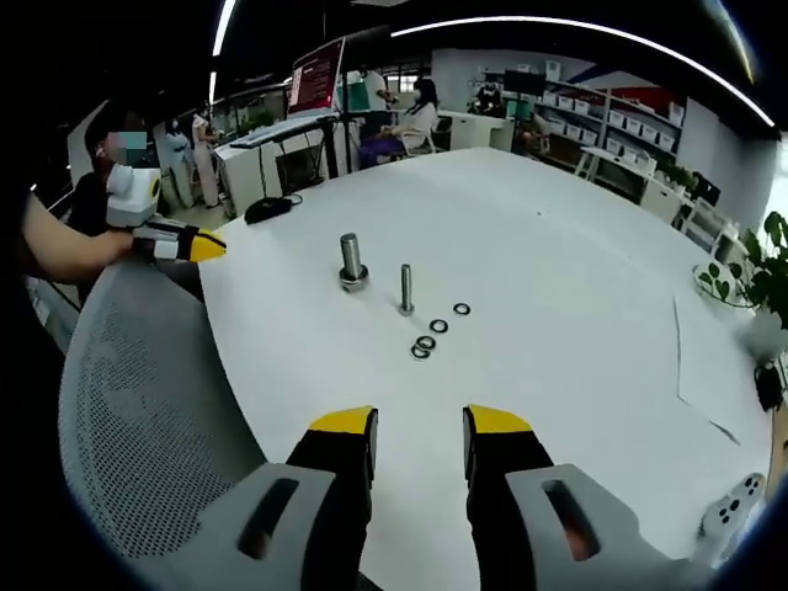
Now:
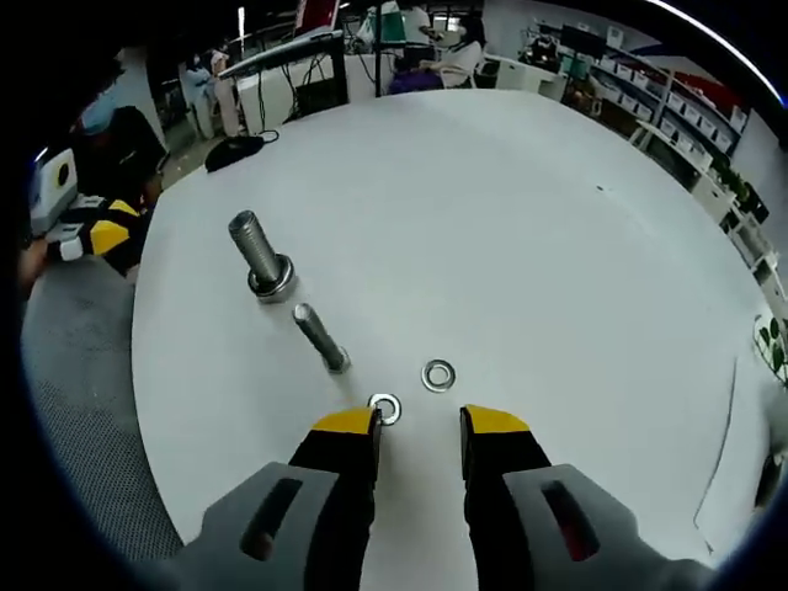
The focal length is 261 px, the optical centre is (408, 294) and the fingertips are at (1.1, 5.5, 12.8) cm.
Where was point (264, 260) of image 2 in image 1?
[354, 262]
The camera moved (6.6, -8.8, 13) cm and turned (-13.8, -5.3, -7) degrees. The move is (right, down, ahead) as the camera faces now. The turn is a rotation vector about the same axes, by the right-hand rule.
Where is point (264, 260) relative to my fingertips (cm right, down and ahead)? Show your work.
Match in image 1: (354, 262)
Lens distortion: too large to triangulate
Depth by eye ≈ 14.6 cm
Right of the camera ≈ -9.1 cm
Down from the camera ≈ -2.2 cm
Offset = (right, down, depth) − fingertips = (-9.1, -2.2, 14.6) − (1.1, 5.5, 12.8) = (-10.2, -7.7, 1.8) cm
Between the fingers? no
